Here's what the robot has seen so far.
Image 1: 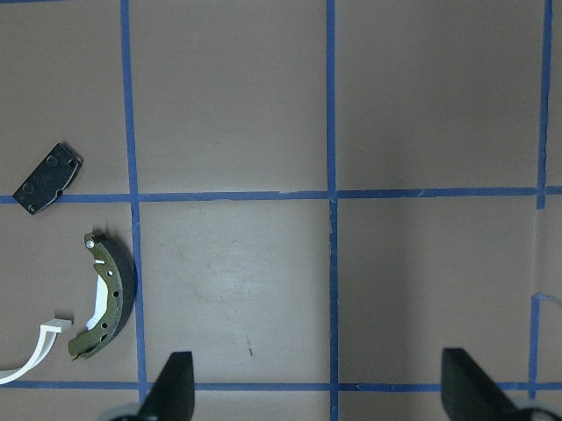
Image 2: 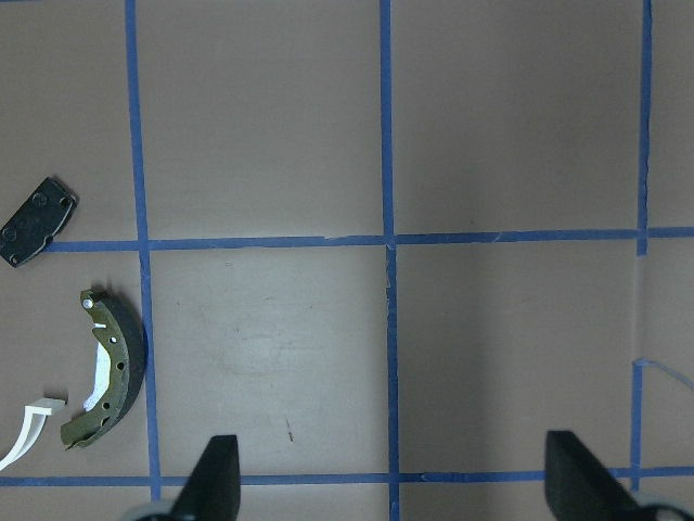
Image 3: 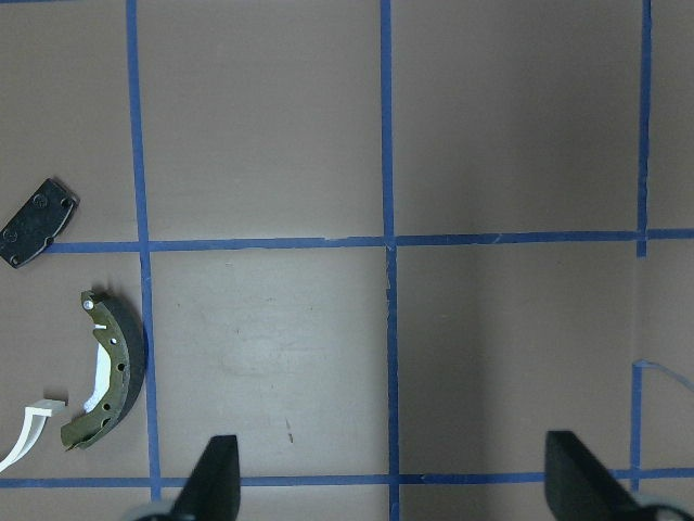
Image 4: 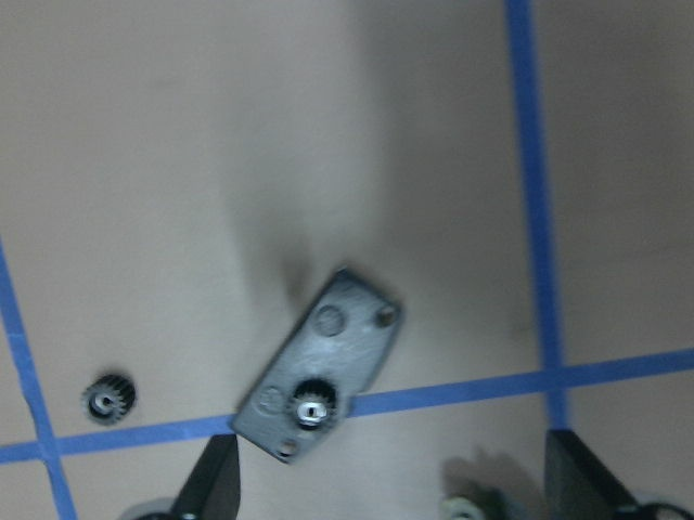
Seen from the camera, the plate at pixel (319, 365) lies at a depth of 24.2 centimeters.
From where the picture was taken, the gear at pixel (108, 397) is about 25.5 centimeters away.
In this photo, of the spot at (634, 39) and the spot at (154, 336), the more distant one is the spot at (154, 336).
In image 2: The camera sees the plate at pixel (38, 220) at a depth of 47.6 centimeters.
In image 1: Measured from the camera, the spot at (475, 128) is 47.1 centimeters away.
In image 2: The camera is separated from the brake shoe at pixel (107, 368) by 48.4 centimeters.
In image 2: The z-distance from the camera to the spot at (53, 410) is 48.6 centimeters.
